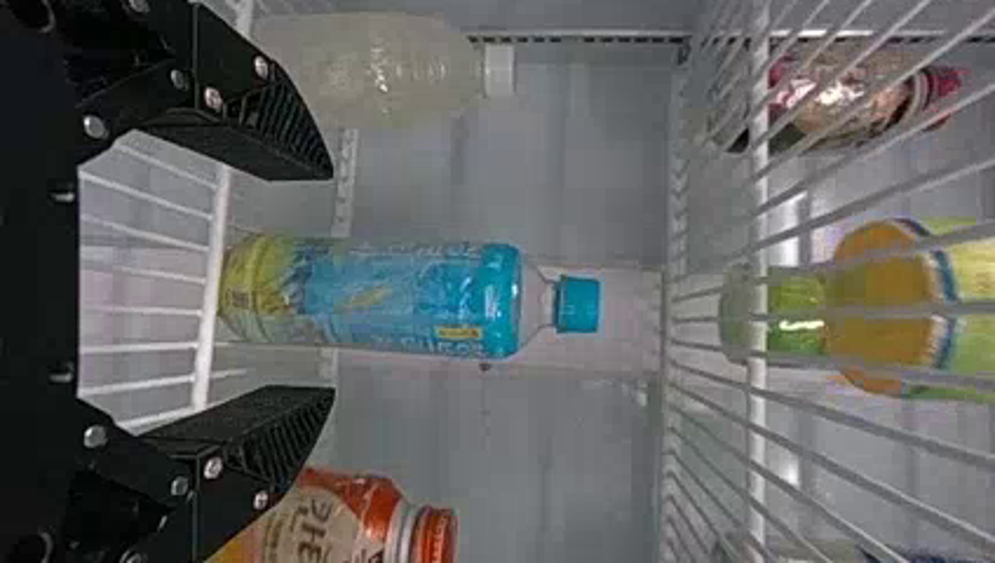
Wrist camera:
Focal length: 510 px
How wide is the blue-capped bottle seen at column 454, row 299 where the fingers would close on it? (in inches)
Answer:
About 2.2 in.
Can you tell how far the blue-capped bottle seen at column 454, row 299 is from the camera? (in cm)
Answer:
Estimated at 25.5 cm.
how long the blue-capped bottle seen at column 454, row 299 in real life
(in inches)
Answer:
7.8 in or so.
